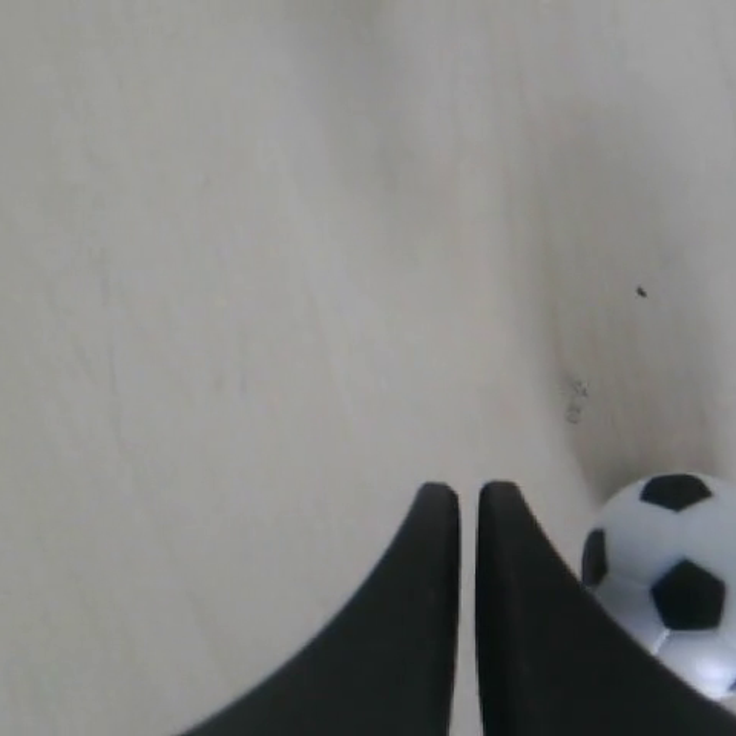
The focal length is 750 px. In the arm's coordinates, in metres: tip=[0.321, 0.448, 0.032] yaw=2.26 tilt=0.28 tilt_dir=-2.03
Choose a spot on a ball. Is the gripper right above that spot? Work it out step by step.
Ball: at (687, 566)
Where the gripper would land: (482, 490)
Gap right in the image ≈ 0.032 m
Gap up in the image ≈ 0.001 m
Image right, in the arm's axes = (cos(yaw), sin(yaw)) = (cos(2.26), sin(2.26)) = (-0.636, 0.772)
Image up, in the arm's axes = (-sin(yaw), cos(yaw)) = (-0.772, -0.636)
Move = gap right × image right + gap up × image up = 0.032 × (-0.636, 0.772) + 0.001 × (-0.772, -0.636) = (-0.021, 0.024) m
Goal = tip + move = (0.321, 0.448) + (-0.021, 0.024) = (0.300, 0.472) m
Distance to move = √((-0.021)² + 0.024²) = 0.032 m
Lined up (within 0.02 m)? 0.032 ≥ 0.02, so no
